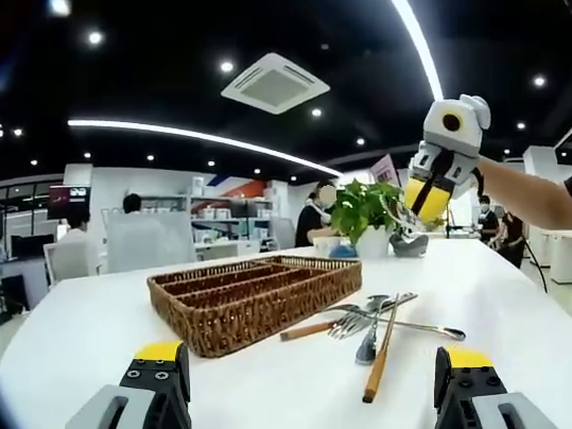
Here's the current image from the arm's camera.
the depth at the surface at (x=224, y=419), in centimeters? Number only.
9.6
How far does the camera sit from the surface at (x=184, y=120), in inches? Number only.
119.1
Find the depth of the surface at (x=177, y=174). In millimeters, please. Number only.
4513
